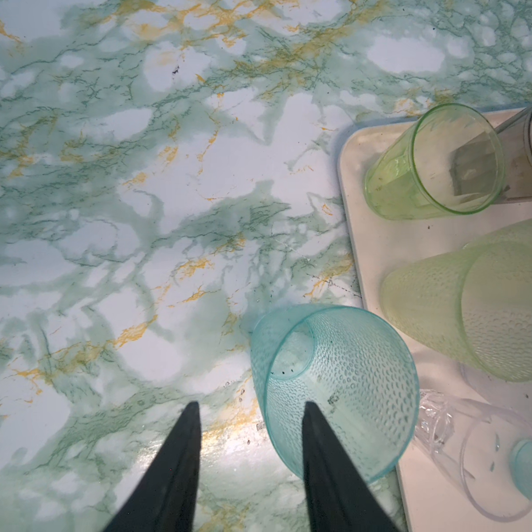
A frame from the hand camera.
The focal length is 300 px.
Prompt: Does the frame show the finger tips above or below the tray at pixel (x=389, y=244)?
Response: In the frame, the finger tips are below the tray at pixel (x=389, y=244).

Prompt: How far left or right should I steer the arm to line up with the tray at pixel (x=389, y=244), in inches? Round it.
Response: That's 5 in to the right.

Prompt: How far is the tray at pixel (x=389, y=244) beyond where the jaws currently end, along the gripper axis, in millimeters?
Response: 184 mm.

